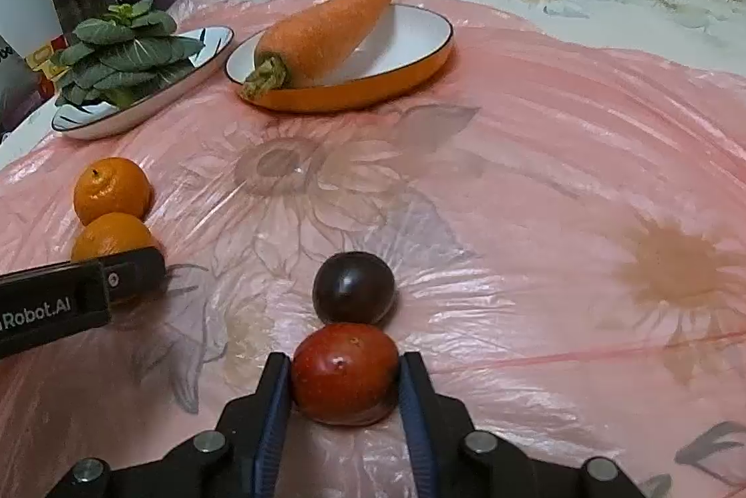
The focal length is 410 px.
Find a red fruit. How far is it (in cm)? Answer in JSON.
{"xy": [346, 367], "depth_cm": 10.5}
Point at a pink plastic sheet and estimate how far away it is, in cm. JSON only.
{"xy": [602, 234], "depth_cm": 14.3}
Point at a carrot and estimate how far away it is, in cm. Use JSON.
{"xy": [308, 45], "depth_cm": 22.8}
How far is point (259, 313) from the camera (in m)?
0.152
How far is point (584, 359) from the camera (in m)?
0.115
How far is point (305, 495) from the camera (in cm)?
10.6
